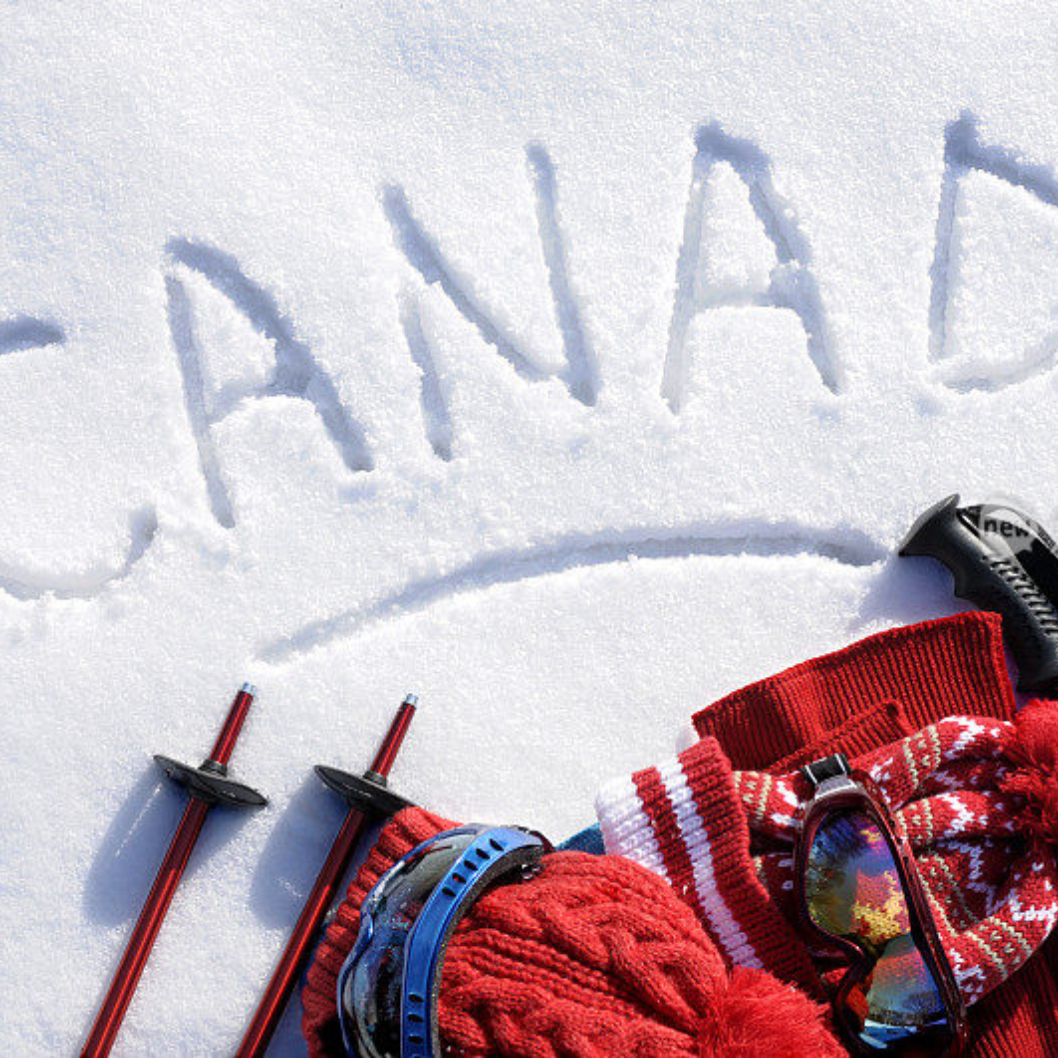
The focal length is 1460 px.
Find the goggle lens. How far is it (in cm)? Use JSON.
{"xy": [875, 927], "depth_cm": 72.5}
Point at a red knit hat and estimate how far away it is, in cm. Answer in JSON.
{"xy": [951, 817], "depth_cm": 74.7}
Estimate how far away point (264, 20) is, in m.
0.870
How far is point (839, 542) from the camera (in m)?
0.841
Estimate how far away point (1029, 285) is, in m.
0.867
